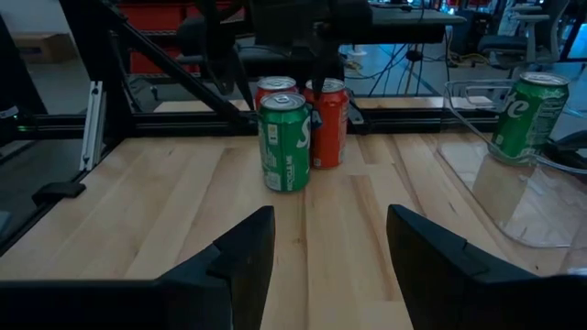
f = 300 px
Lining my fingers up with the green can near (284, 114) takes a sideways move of 0.9 inches to the left.
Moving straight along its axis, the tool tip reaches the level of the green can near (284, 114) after 9.6 inches.
